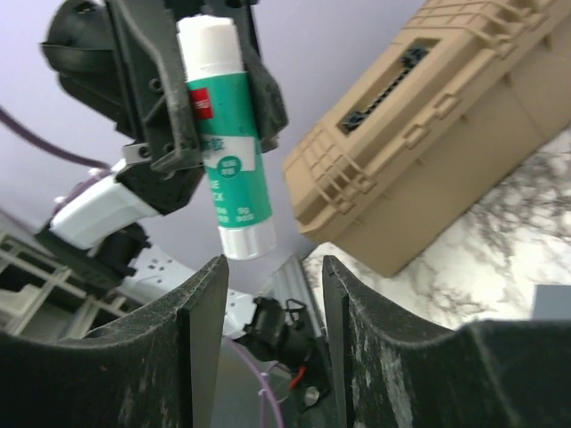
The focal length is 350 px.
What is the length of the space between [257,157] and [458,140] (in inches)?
16.97

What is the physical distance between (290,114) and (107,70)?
0.540 m

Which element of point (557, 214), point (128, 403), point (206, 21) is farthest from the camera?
point (557, 214)

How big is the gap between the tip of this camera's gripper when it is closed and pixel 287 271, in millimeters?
718

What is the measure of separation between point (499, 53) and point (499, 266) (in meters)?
0.257

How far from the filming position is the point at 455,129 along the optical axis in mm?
452

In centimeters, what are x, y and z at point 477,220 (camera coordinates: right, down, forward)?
(27.8, 0.6, 51.1)

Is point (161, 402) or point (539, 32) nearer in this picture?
point (161, 402)

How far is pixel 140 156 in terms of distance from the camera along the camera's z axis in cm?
17.5

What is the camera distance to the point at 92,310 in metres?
2.413

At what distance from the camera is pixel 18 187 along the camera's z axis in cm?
70.8

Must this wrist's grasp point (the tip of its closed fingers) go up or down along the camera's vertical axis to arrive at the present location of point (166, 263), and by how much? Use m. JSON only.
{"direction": "down", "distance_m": 0.049}

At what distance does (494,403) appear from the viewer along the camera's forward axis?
31mm

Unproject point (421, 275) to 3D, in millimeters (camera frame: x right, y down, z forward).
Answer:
(204, 91, 533)

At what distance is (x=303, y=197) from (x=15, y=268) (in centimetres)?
261.0

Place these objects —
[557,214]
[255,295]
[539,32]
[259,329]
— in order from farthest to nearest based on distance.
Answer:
[255,295], [259,329], [557,214], [539,32]

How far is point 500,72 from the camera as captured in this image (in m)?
0.405

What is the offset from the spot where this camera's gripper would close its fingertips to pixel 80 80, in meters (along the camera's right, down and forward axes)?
(-0.137, -0.113, 0.089)

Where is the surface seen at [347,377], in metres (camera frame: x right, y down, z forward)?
(0.015, 0.040, 0.087)

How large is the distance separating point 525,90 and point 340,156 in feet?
0.807

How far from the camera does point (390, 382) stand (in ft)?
0.179

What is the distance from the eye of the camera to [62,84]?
0.841ft

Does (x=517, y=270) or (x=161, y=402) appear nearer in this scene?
(x=161, y=402)

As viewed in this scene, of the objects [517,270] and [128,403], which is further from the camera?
[517,270]

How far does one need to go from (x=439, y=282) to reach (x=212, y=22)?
49.4cm

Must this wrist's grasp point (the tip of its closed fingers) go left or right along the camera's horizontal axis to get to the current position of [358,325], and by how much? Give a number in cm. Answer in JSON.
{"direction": "right", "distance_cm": 2.1}

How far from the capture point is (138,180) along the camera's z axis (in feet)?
0.991
